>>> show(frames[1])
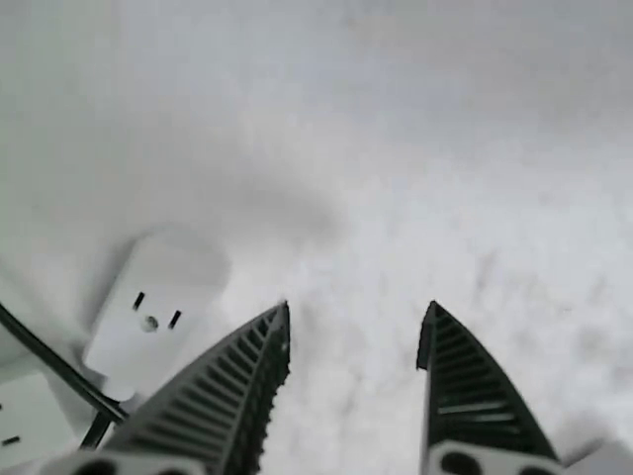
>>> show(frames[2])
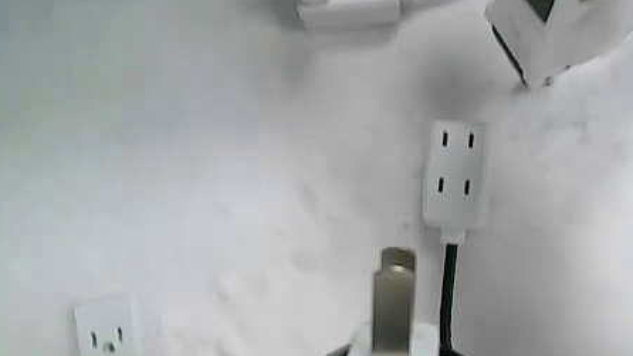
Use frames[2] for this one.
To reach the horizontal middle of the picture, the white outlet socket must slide left.
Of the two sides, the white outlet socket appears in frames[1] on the left.
